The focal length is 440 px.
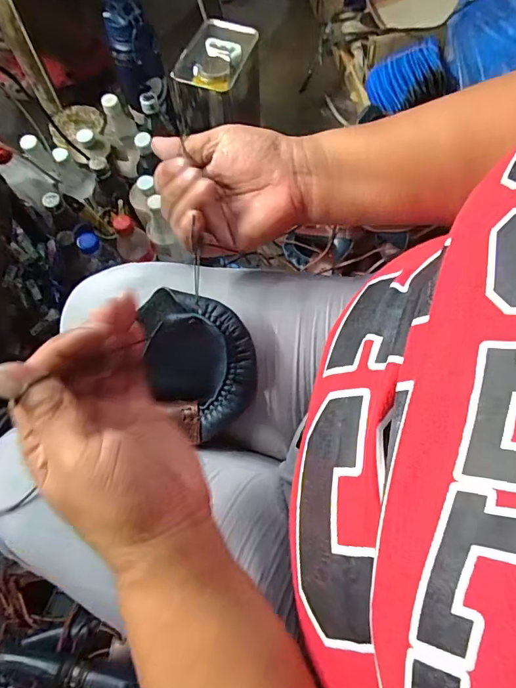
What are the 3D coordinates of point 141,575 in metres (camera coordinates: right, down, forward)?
(-0.050, 0.100, 0.192)

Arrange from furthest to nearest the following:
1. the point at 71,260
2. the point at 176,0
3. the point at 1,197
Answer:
1. the point at 176,0
2. the point at 71,260
3. the point at 1,197

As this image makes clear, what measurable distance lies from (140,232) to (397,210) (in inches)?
21.11

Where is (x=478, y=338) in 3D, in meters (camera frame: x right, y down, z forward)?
(0.075, -0.002, 0.152)

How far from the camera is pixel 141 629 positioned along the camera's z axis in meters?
0.188

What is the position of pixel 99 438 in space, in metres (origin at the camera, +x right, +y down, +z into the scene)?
(-0.071, 0.042, 0.198)

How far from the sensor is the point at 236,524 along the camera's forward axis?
0.296m

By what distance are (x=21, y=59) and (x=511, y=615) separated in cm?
112.7

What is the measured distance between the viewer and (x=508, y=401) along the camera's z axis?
0.137 metres

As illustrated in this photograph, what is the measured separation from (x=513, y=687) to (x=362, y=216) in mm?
281

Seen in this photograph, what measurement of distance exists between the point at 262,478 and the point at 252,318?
0.120 metres

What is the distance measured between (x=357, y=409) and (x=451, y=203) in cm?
17.8

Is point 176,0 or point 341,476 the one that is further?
point 176,0

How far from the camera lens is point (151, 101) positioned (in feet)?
2.563

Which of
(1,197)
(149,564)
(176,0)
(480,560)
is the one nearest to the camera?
(480,560)

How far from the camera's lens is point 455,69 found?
68.8 cm

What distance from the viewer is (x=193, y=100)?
2.633 feet

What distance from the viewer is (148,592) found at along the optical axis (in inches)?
7.50

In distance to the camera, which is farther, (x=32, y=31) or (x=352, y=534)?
(x=32, y=31)

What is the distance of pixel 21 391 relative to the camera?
19.9cm

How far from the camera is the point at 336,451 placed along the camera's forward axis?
213 millimetres

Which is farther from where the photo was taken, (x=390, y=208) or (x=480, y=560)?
(x=390, y=208)

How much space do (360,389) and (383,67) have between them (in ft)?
2.259
